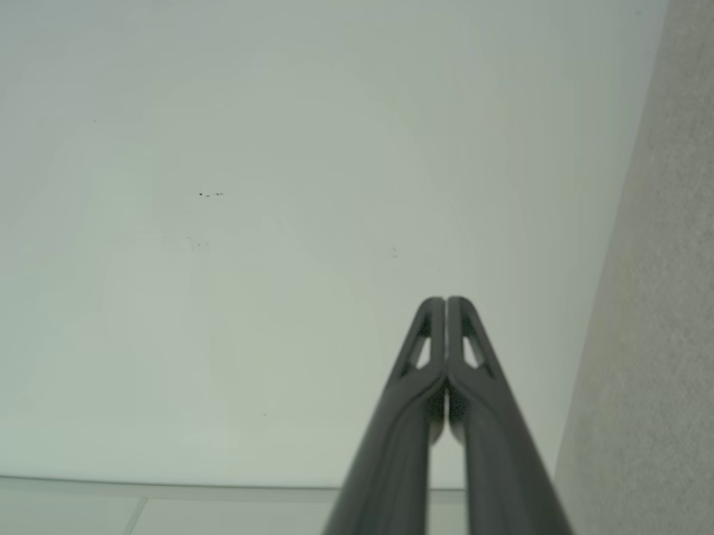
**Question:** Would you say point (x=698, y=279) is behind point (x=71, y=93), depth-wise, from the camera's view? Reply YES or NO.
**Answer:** NO.

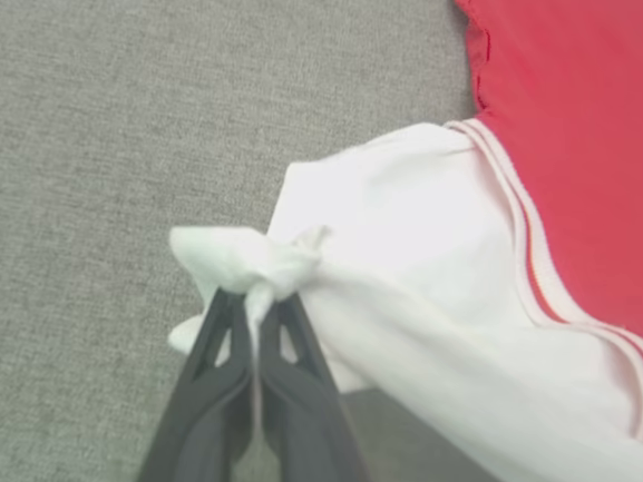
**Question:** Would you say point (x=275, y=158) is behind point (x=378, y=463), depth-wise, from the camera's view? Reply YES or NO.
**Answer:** YES.

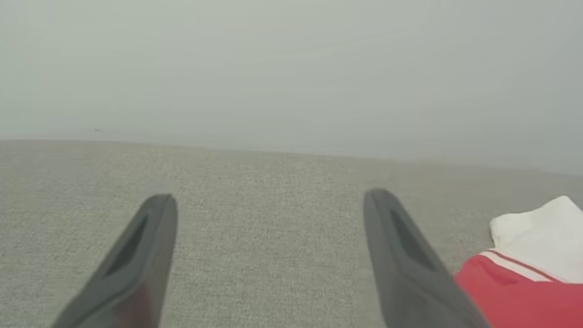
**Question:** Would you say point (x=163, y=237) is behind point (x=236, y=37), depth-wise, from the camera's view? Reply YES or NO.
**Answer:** NO.

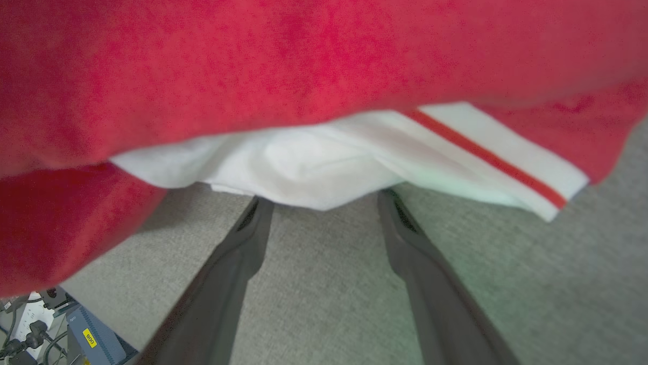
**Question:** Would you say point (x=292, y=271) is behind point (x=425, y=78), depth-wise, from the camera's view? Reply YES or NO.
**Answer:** YES.

